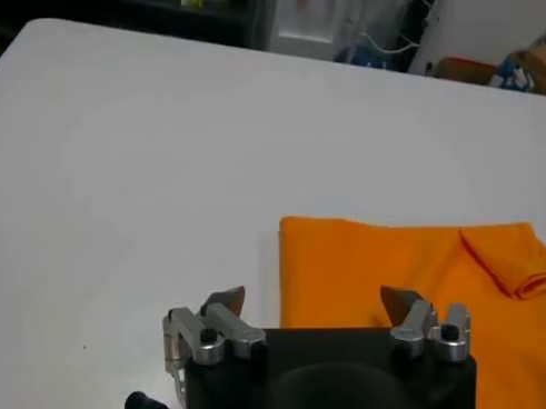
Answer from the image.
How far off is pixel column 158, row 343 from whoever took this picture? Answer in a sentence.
It's about 23.4 cm away.
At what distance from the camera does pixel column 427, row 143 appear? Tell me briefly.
About 46.7 cm from the camera.
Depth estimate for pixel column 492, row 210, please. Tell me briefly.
About 39.3 cm.
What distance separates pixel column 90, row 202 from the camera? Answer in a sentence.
It's about 30.1 cm away.
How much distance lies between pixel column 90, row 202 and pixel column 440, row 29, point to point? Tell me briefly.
215.6 cm
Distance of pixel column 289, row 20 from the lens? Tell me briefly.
Approximately 146.0 cm.
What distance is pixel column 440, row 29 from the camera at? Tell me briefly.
Around 192.8 cm.
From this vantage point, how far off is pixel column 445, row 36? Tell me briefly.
195.6 cm, roughly.
